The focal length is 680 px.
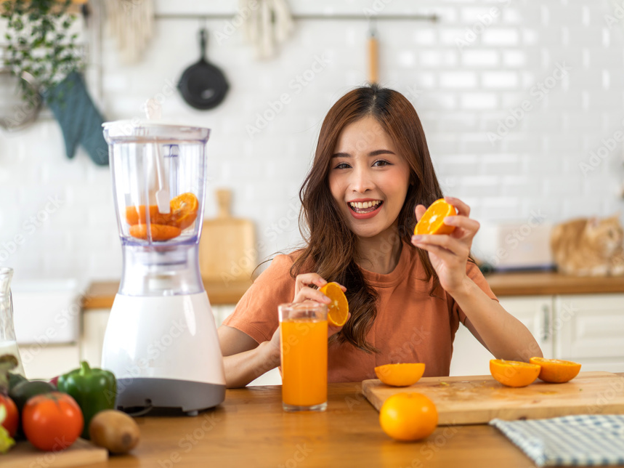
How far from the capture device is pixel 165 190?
3.90 ft

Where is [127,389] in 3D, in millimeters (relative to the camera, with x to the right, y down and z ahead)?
(-298, 251, 1112)

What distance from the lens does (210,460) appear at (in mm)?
915

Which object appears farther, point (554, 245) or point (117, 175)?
point (554, 245)

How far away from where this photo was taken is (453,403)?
3.54 feet

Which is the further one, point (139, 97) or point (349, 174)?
point (139, 97)

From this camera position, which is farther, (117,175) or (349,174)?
(349,174)

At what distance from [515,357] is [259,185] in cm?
189

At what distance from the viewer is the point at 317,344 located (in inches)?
44.5

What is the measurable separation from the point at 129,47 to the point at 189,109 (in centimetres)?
36

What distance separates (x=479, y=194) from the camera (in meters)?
3.29

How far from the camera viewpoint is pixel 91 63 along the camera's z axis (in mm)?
3042

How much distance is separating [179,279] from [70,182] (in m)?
2.15

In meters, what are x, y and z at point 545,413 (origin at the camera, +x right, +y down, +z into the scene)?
(0.37, 0.28, 1.06)

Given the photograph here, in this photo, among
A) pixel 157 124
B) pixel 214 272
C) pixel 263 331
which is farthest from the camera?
pixel 214 272

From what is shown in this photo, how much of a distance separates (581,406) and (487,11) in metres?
2.59

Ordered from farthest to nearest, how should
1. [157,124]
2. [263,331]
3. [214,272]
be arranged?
[214,272], [263,331], [157,124]

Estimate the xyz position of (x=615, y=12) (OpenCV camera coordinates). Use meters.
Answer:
(1.48, -1.08, 3.30)

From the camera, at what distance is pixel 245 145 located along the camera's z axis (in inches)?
124

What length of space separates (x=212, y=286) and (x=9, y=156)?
1080mm

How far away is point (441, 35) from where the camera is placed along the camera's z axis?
10.6 ft

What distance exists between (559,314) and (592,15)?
154 cm

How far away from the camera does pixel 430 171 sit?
1681 mm
